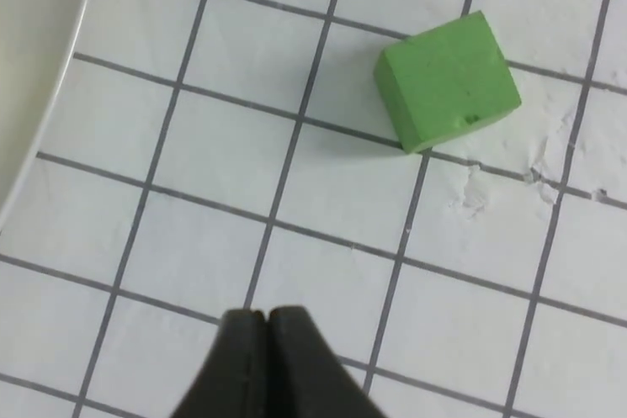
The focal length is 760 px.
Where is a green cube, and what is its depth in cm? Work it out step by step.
Pixel: (442, 76)
Edge pixels: (386, 106), (504, 59)
Size in pixels = sqrt((504 - 386)^2 + (106 - 59)^2) = 127 px
Actual size: about 4.2 cm
Depth = focal length * actual size / size in pixels = 760 * 4.2 / 127 = 25.1 cm
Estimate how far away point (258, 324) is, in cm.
10.8
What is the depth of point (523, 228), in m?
0.273
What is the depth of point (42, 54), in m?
0.284
